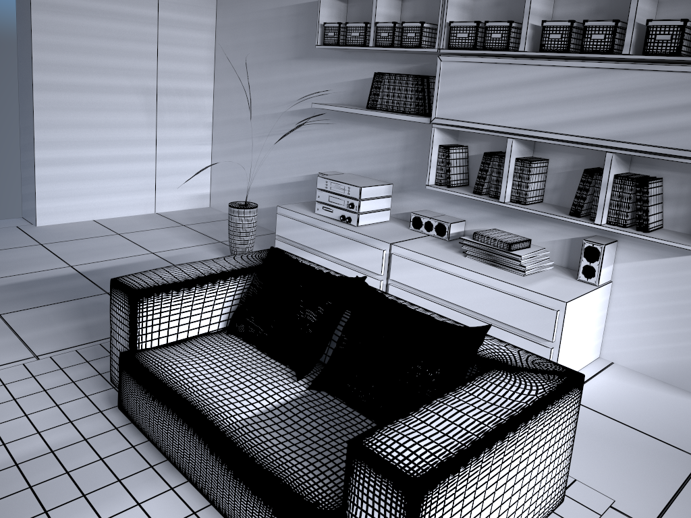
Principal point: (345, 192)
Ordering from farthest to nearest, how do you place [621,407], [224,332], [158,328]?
[621,407], [224,332], [158,328]

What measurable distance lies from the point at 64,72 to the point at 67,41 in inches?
10.0

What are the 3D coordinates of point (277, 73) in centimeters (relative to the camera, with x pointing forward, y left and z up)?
(518, 59, 104)

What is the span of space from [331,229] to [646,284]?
1919 millimetres

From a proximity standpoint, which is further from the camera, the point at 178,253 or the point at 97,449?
the point at 178,253

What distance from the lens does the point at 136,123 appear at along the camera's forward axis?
17.8 ft

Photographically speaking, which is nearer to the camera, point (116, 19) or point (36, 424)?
point (36, 424)

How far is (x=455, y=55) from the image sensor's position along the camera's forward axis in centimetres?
353

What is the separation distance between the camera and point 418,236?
3.88 meters

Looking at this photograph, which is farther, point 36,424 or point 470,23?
point 470,23

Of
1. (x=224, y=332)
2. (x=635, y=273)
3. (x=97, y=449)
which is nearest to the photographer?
(x=97, y=449)

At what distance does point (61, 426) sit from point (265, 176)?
3.29 metres

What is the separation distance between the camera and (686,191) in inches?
116

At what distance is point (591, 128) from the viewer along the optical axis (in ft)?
9.75

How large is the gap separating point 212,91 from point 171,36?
67cm

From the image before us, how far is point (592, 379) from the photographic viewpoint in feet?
10.1

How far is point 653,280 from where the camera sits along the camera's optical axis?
3.11m

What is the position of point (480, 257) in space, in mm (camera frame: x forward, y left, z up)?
(3406, -775, -369)

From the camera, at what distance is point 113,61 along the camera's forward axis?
17.0ft

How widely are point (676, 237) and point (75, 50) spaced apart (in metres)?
4.58

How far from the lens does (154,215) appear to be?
5.65 metres

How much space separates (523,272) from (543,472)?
149cm

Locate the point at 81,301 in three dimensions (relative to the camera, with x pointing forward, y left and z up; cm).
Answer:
(355, 158, -65)
